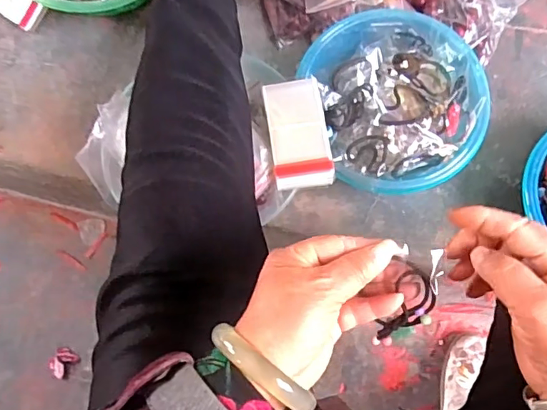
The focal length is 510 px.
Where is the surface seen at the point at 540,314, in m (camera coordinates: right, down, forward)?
(0.148, 0.061, 0.267)

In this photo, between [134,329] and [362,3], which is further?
[362,3]

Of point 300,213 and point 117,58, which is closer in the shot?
point 300,213

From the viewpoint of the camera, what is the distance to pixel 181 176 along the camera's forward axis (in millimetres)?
461

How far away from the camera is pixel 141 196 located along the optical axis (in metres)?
0.45

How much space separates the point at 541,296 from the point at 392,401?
1.653ft

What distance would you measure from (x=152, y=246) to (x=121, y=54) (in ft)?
1.34

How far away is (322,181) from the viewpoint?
0.56 m

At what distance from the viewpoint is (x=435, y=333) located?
0.74 m

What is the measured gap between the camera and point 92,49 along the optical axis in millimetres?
736

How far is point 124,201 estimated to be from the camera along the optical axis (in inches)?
18.20

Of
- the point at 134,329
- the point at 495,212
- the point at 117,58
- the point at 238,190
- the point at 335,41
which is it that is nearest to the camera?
the point at 495,212

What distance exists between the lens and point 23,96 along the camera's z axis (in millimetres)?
723

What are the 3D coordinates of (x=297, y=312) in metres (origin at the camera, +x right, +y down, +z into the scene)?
(0.014, 0.061, 0.285)

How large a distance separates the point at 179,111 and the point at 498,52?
451 mm

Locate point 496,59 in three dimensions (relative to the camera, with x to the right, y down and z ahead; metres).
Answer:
(0.304, -0.198, 0.679)

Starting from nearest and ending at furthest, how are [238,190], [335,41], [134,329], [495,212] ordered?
[495,212]
[134,329]
[238,190]
[335,41]

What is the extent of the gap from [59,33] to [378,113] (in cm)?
46.6

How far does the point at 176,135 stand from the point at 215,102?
6.2 cm

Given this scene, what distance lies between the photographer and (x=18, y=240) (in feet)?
2.79

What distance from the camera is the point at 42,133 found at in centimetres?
70.3

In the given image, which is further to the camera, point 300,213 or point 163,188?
point 300,213

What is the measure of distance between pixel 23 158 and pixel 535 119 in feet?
2.19
